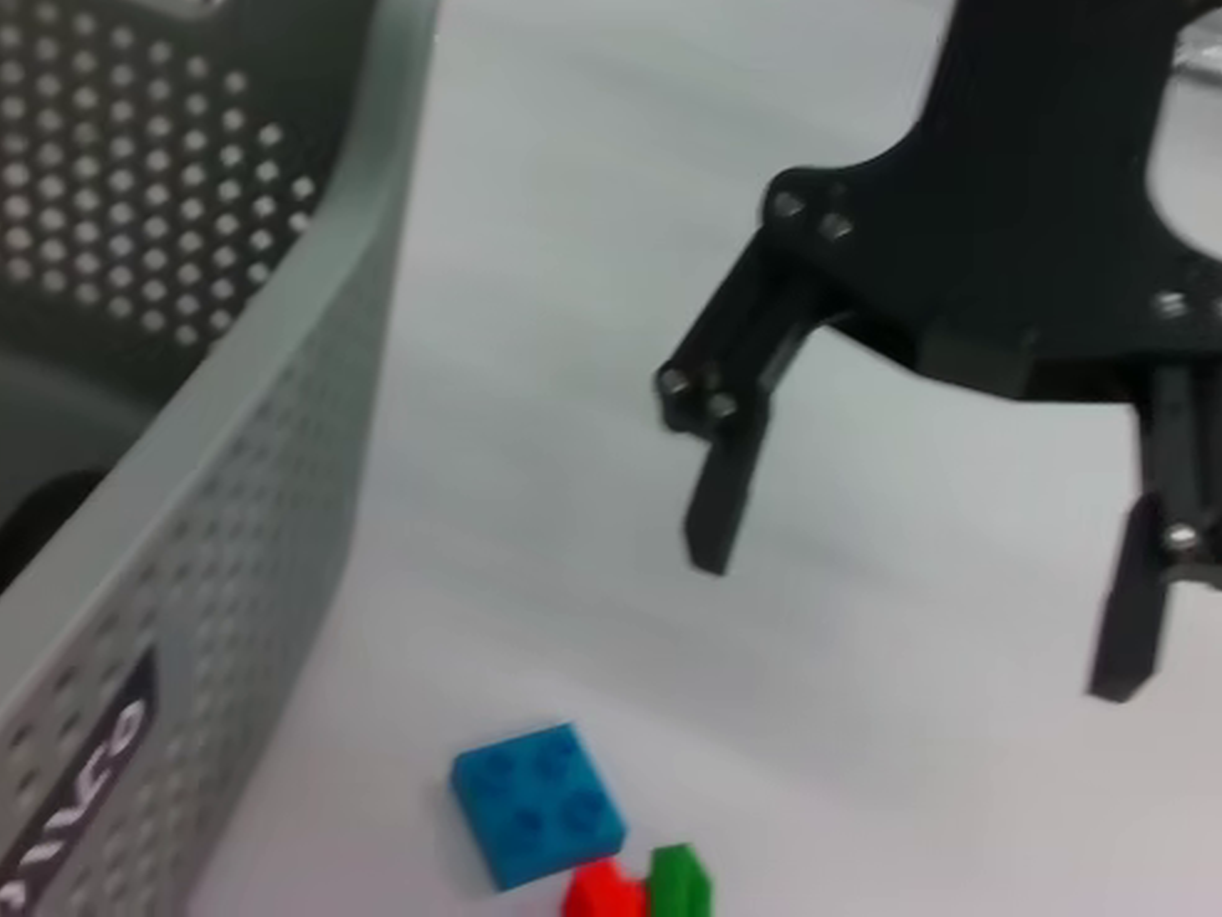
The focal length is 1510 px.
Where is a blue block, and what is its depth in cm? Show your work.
Location: (540, 811)
Edge pixels: (471, 826), (600, 783)
Size in the image = √((600 - 471)² + (826 - 783)²) = 136 px
Real size ≈ 3.1 cm
Distance from the camera = focal length × real size / size in the image = 1510 × 3.1 / 136 = 34.4 cm
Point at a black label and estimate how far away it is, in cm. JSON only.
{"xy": [60, 816], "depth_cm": 21.9}
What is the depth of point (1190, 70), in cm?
74.1
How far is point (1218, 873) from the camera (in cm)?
37.7
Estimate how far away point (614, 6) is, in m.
0.683
